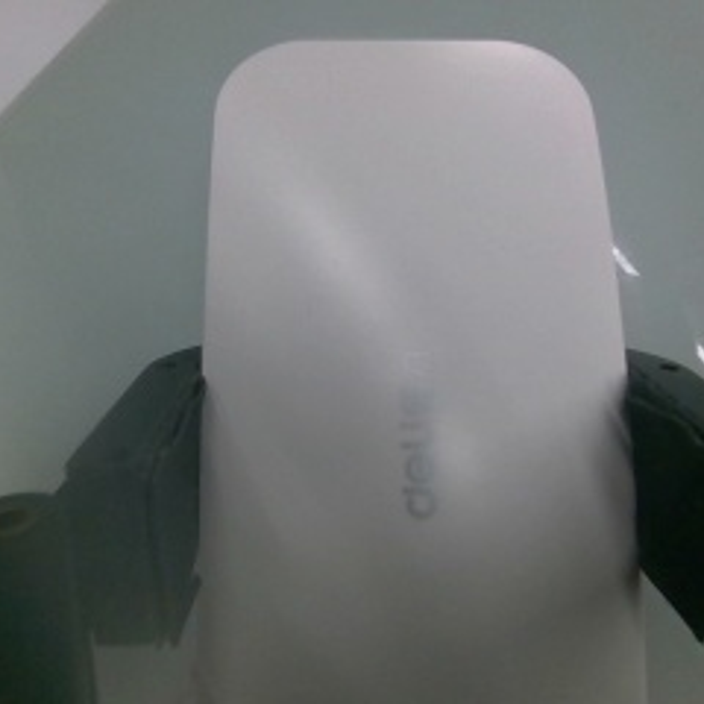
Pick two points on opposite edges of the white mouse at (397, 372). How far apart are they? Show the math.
Actual size ≈ 5.8 cm
Opposite edges: (206, 372), (623, 372)
Size in pixels = 623 − 206 = 417 px
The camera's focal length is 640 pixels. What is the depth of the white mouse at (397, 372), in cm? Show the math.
Depth = focal length × actual size / size in pixels = 640 × 5.8 / 417 = 8.9 cm
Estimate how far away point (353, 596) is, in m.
0.08
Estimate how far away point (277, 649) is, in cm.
8.0
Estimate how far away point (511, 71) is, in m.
0.10
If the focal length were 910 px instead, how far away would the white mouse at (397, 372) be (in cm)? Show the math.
Depth = focal length × actual size / size in pixels = 910 × 5.8 / 417 = 12.7 cm
